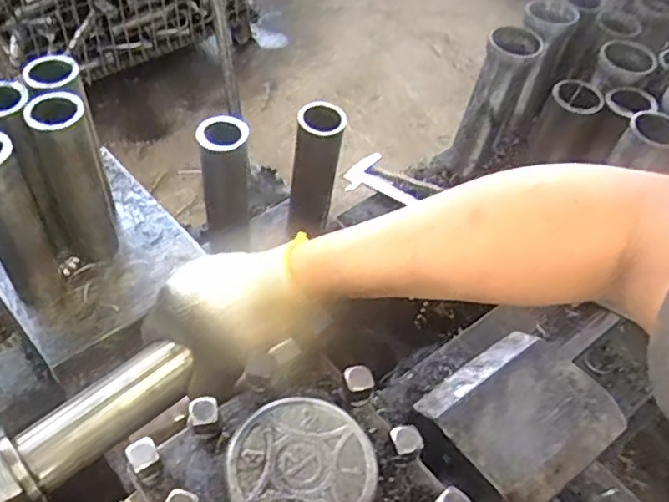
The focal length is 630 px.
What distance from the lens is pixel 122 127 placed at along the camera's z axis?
2069 mm

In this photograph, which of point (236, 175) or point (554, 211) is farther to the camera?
point (236, 175)

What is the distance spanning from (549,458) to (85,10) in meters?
1.87

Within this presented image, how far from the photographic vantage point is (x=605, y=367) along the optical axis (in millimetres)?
759

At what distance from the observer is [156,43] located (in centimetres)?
207.3

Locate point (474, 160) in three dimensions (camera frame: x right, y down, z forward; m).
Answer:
(0.172, -0.110, 0.803)

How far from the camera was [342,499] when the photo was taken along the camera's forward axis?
1.068 feet

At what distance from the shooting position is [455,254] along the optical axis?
389 mm

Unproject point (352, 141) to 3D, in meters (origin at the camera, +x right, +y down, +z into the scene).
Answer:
(0.057, -0.356, 2.113)

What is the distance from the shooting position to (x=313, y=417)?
35.2 centimetres

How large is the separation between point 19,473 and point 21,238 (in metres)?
0.21

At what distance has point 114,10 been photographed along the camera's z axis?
1922mm

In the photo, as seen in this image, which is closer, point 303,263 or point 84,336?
point 303,263

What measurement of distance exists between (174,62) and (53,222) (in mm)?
1703

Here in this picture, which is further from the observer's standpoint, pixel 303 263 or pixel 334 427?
pixel 303 263

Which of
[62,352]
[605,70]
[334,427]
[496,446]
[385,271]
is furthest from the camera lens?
[605,70]

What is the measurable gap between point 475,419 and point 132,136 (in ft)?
6.02

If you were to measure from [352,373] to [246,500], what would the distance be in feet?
0.33

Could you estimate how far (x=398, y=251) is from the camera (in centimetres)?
39.2

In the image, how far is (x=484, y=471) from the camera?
46.8cm

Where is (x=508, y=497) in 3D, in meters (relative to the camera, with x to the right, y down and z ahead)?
(0.128, 0.182, 0.461)

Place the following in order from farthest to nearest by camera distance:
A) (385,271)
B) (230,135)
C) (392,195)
(392,195), (230,135), (385,271)

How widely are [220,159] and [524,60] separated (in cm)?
33.9
